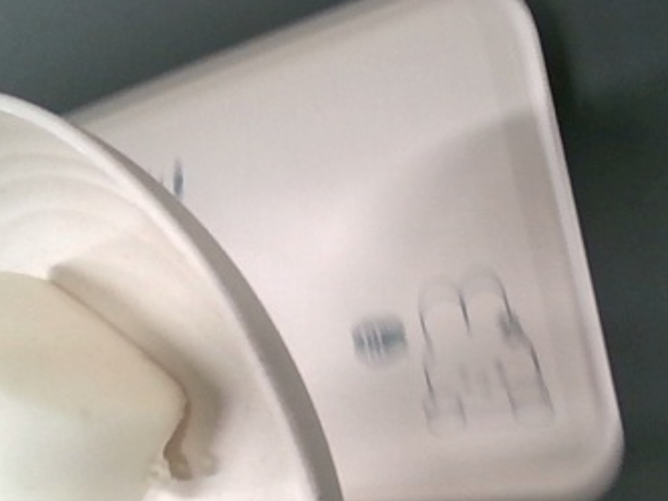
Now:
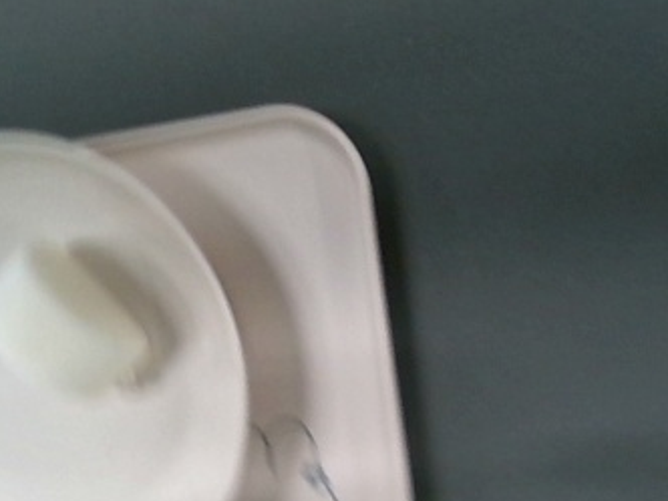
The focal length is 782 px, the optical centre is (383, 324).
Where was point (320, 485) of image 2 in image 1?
[515, 332]
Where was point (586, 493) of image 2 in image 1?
out of view
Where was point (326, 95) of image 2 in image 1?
out of view
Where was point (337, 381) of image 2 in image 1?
[521, 230]
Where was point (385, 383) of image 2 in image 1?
[568, 225]
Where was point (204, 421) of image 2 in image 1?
[400, 284]
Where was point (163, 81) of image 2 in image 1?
out of view
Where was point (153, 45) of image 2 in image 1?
out of view
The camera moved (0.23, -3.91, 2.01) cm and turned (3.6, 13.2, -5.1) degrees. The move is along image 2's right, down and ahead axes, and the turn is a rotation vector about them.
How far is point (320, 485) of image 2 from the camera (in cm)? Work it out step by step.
Match in image 1: (515, 332)
Lens distortion: small
With the camera's turn undone = (515, 332) rotated by (-3.6, -13.2, 5.1) degrees = (330, 385)
Disparity in y = 385 - 485 = -100 px
Pixels from centre = 385 - 324 = 61 px
Depth = (focal length * move down - pixels from centre * move ahead) / disparity = (782 * (-3.91) - 61 * 2.01) / (-100) = (-3057.62 - 122.61) / (-100) = -3180.23 / (-100) = 31.8 cm
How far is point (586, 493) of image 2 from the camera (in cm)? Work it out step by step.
Match in image 1: out of view, so can't triangulate
Estimated depth ~ 29.8 cm
